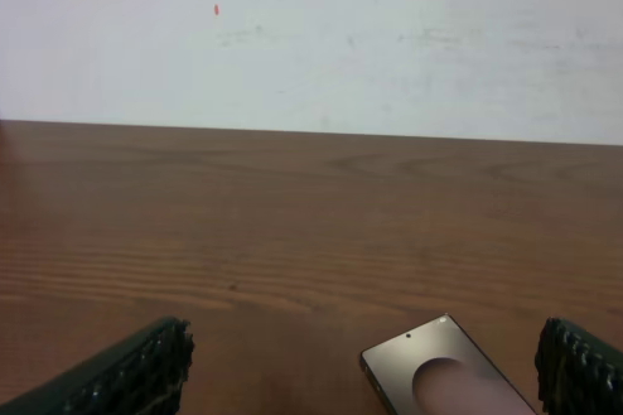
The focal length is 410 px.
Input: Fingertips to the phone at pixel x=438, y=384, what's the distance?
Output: Close to 0.198m.
